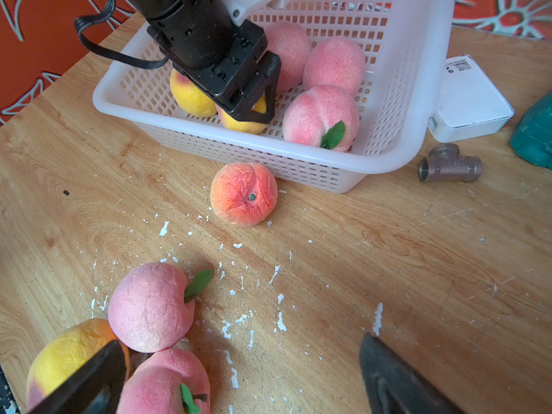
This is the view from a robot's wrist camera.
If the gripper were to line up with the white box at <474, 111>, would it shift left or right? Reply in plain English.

Compared with the jaws, the white box at <474, 111> is off to the right.

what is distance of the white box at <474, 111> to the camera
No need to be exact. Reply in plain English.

The distance from the camera to the white box at <474, 111> comes out to 27 cm.

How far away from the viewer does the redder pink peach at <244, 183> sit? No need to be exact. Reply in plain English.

The scene depth at the redder pink peach at <244, 183> is 24 cm.

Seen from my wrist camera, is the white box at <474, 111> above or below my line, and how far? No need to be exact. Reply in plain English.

Relative to where the jaws point in the wrist view, the white box at <474, 111> is 6 cm up.

